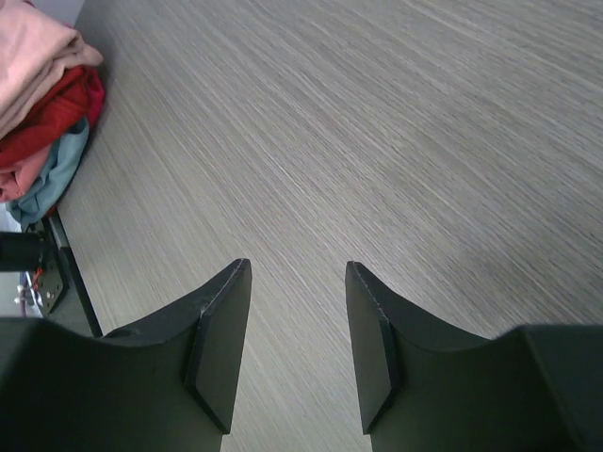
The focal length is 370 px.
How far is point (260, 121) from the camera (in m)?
0.341
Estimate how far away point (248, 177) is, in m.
0.344
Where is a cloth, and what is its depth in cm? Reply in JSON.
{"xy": [30, 207], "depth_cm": 55.7}
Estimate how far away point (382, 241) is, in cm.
26.3
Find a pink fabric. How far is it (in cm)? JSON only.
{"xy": [92, 82], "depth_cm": 50.5}
